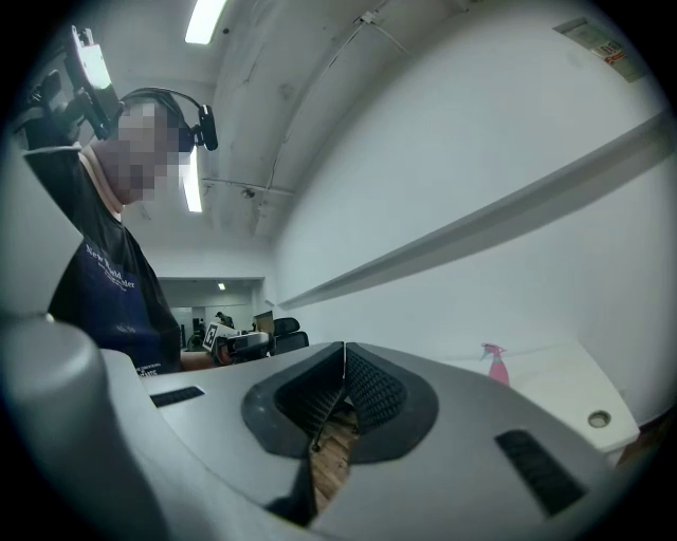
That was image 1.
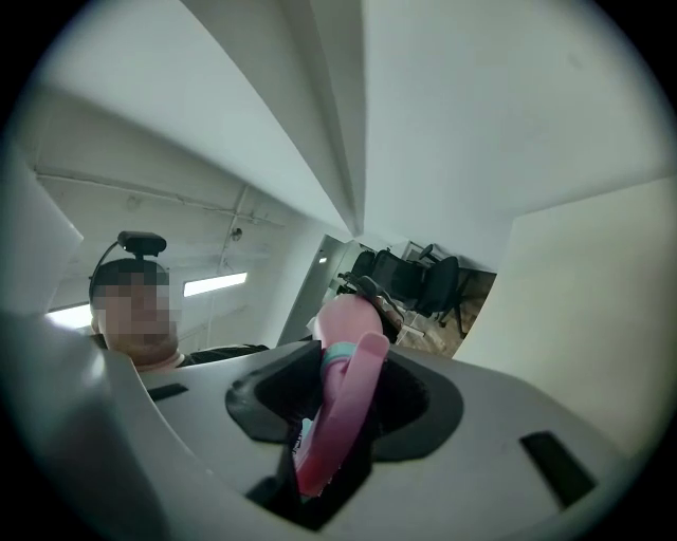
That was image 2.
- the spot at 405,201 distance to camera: 84 cm.
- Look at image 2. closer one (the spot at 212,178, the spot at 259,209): The spot at 212,178.
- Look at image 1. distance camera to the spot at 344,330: 158 cm.
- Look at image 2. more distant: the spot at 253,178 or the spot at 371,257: The spot at 371,257.
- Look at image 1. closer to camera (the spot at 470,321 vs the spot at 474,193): The spot at 474,193.
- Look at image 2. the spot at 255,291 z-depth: 384 cm.
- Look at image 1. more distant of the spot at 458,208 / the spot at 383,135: The spot at 383,135.
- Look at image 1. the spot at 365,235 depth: 113 cm.
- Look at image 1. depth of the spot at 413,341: 97 cm.
